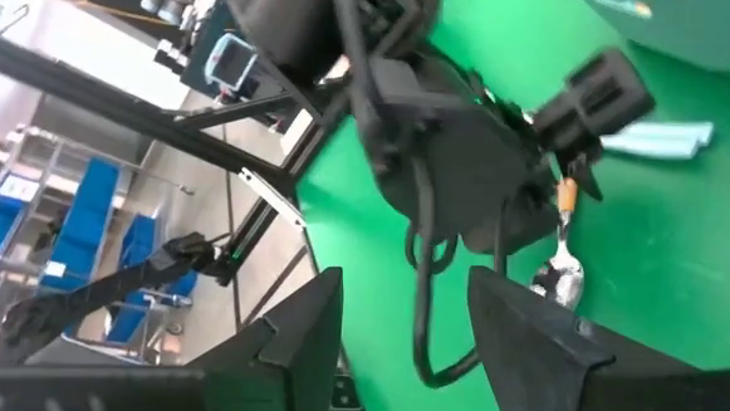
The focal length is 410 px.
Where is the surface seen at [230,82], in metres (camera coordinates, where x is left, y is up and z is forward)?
(0.837, 0.767, 2.549)

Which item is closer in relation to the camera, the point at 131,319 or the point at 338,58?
the point at 338,58

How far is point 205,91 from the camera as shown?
8.412 feet

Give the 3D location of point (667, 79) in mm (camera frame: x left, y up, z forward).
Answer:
(-237, 98, 316)

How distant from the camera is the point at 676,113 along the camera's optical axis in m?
0.30

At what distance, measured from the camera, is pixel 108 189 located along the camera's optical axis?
3.79 meters

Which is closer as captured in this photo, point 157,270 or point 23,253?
point 157,270

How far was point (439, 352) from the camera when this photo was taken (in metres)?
0.39

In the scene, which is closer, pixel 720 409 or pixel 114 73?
pixel 720 409

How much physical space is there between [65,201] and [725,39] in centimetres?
454.7

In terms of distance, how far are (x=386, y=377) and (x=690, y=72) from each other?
15.02 inches

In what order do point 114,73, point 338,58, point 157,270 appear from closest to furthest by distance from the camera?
point 338,58 → point 157,270 → point 114,73

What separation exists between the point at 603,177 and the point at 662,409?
0.33 meters

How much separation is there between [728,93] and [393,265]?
0.33 metres

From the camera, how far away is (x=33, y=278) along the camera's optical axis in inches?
123.81

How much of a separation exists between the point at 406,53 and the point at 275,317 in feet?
0.53

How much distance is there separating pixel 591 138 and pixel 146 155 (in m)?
5.42

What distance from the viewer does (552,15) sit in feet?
1.42

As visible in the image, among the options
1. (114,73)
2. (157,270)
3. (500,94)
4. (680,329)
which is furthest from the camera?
(114,73)

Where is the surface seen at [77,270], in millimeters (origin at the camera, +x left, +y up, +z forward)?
(2308, -525, 3235)

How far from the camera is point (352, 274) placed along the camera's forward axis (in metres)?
0.54

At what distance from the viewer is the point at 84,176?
12.181 ft

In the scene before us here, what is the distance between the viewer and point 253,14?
0.691ft
